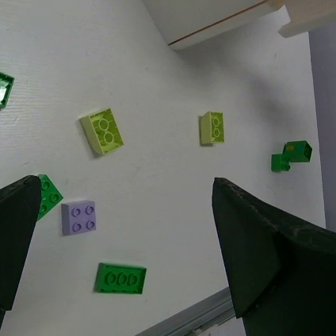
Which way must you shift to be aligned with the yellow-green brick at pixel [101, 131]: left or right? left
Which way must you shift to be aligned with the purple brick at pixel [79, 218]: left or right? left
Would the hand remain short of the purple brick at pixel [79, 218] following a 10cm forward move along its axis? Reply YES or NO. NO
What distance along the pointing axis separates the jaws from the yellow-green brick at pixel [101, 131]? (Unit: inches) 6.2in
